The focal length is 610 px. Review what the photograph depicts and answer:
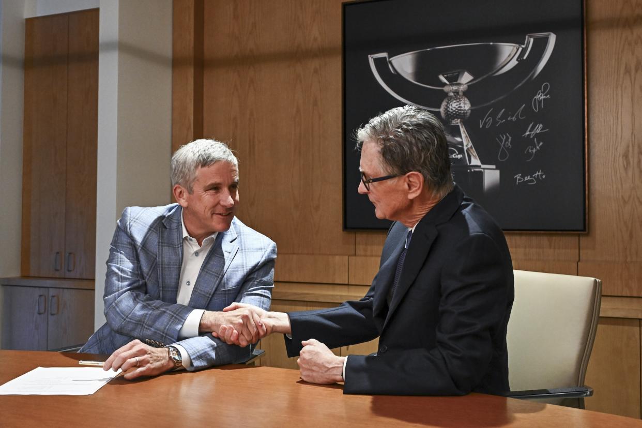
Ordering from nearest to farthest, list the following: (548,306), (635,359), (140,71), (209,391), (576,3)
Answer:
(209,391)
(548,306)
(635,359)
(576,3)
(140,71)

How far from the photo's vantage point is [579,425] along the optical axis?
1.38 meters

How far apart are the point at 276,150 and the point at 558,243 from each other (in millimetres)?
2017

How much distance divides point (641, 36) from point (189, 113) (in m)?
3.05

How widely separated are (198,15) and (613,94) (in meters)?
2.96

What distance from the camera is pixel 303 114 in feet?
14.2

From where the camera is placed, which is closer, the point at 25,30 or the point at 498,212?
the point at 498,212

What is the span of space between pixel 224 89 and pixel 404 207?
9.90ft

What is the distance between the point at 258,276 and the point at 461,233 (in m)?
0.91

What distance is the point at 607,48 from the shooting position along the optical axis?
359 centimetres

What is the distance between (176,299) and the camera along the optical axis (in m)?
2.36

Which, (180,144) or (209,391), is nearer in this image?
(209,391)

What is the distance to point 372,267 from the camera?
407 centimetres

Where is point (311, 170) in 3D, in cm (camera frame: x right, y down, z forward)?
(-6, -31, 431)

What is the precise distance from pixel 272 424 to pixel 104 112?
3.22m

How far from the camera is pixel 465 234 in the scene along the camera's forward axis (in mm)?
1727

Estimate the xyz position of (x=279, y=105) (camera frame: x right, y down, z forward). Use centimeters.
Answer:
(-30, -79, 441)

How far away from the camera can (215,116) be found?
15.2ft

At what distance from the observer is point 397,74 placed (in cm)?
406

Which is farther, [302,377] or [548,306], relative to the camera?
[548,306]

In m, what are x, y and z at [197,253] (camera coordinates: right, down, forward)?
(-0.50, 0.16, 2.43)

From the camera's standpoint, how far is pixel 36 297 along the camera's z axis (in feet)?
14.9

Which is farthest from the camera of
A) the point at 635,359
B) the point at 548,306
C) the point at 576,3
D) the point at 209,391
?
the point at 576,3
